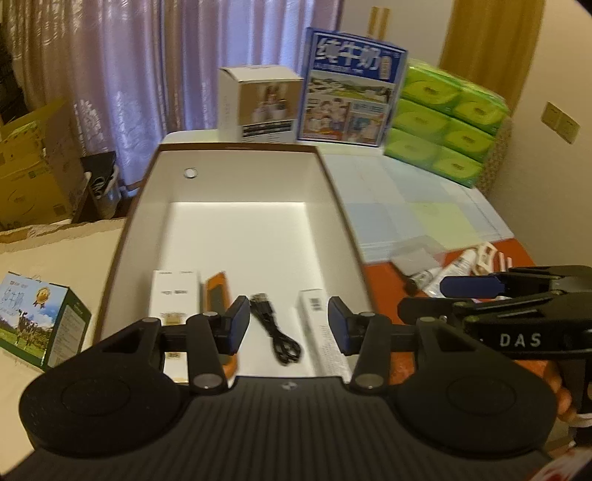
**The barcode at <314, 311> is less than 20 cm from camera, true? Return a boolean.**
false

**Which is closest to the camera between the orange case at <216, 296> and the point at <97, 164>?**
The orange case at <216, 296> is nearer the lens.

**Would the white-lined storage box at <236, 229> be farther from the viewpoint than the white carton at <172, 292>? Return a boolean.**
true

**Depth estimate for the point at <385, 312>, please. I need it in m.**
Approximately 0.361 m.

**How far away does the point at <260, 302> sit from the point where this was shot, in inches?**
It's about 12.9 in away.

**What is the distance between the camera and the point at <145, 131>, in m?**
It's 1.371 m away.

